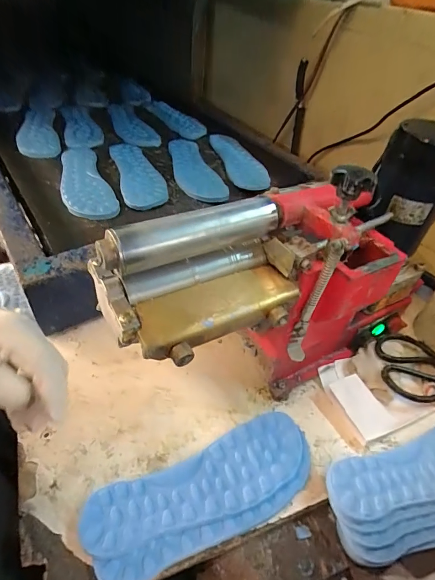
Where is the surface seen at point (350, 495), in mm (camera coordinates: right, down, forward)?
(139, 215, 372)

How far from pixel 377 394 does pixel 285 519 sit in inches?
8.08

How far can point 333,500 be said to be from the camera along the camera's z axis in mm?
371

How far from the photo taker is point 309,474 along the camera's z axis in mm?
410

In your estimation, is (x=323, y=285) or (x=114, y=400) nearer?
(x=323, y=285)

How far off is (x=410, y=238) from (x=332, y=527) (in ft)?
1.215

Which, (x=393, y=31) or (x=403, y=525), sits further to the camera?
(x=393, y=31)

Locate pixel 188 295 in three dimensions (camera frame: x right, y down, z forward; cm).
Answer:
(-2.6, 0.5, 32.1)

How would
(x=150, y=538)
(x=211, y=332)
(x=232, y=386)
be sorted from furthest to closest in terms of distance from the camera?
(x=232, y=386) > (x=150, y=538) > (x=211, y=332)

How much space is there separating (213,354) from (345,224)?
0.279 metres

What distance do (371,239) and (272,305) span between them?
0.165 m

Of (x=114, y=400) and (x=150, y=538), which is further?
(x=114, y=400)

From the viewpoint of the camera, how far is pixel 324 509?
40.1 centimetres

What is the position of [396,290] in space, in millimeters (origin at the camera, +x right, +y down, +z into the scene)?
(265, 0, 526)

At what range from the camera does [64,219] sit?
58.8 centimetres

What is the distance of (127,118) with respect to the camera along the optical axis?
0.834m

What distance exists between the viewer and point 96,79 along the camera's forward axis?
981 mm

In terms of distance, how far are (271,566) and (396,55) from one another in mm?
894

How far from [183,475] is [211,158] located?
23.69 inches

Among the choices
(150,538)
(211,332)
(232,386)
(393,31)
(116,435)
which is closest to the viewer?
(211,332)

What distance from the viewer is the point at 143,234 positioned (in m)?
0.293

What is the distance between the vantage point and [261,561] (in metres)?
0.366

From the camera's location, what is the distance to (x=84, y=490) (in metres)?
0.386
